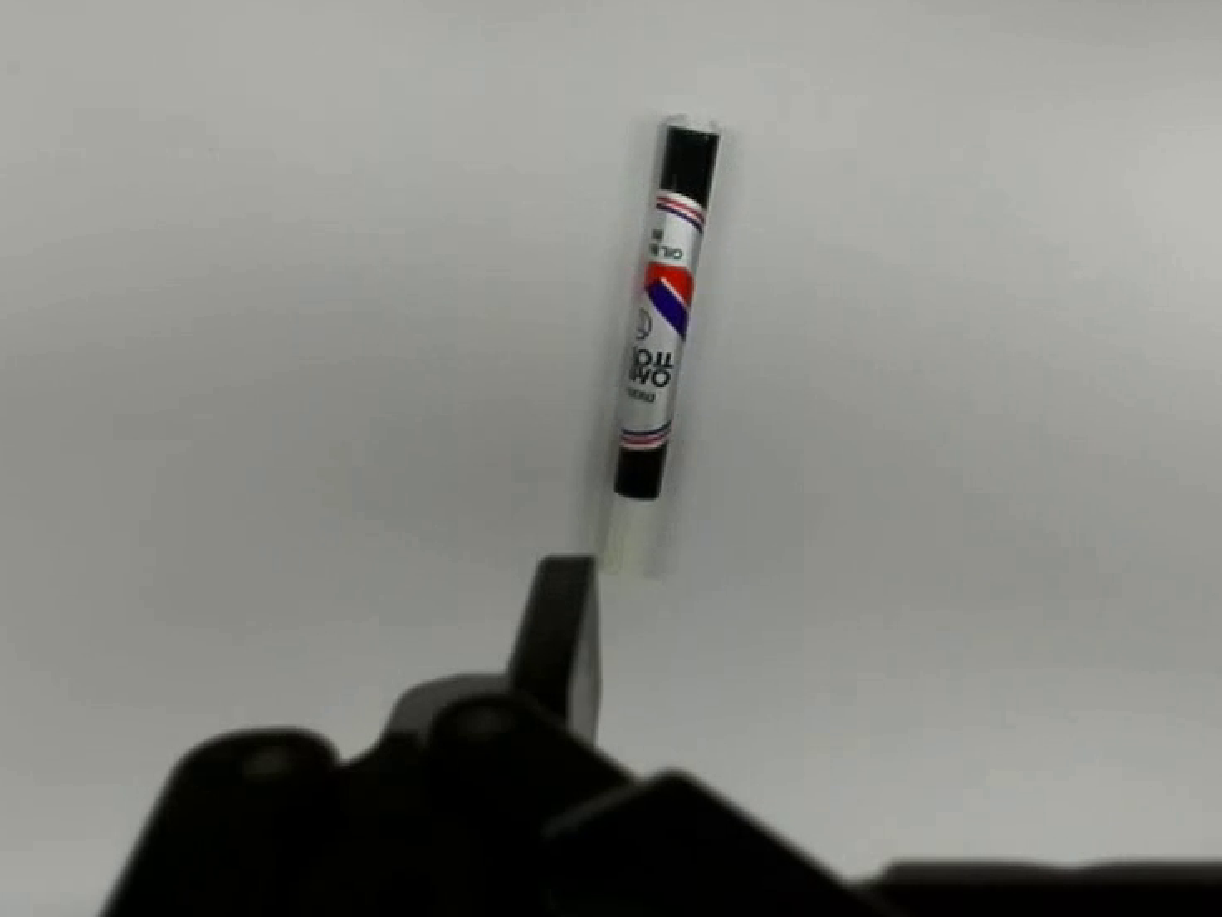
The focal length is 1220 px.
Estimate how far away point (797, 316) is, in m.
0.397
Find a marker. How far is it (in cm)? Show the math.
Position in the image: (650, 376)
Edge pixels: (620, 570), (691, 122)
Span in pixels = sqrt((691 - 620)^2 + (570 - 122)^2) = 454 px
Actual span ≈ 14.5 cm
Distance = focal length * actual span / span in pixels = 1220 * 14.5 / 454 = 39.0 cm
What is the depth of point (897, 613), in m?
0.432
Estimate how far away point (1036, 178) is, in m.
0.401
